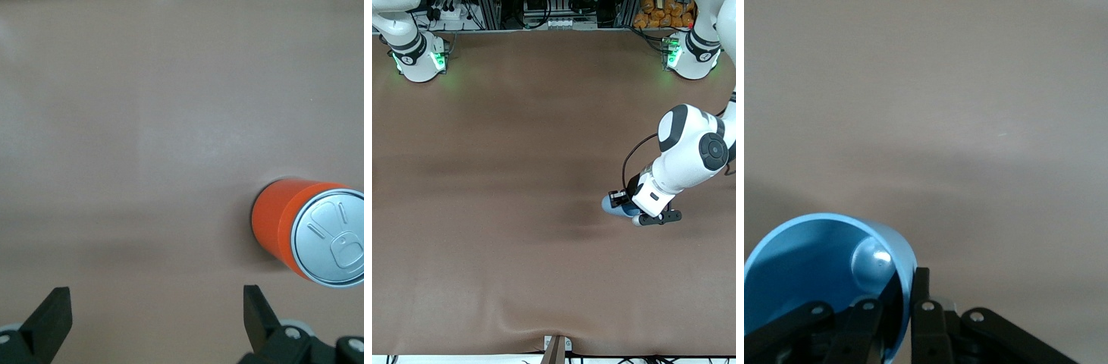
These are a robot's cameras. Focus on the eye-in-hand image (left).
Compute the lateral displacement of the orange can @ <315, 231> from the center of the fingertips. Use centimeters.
23.8 cm to the right
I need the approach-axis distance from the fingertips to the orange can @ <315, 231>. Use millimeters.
about 302 mm
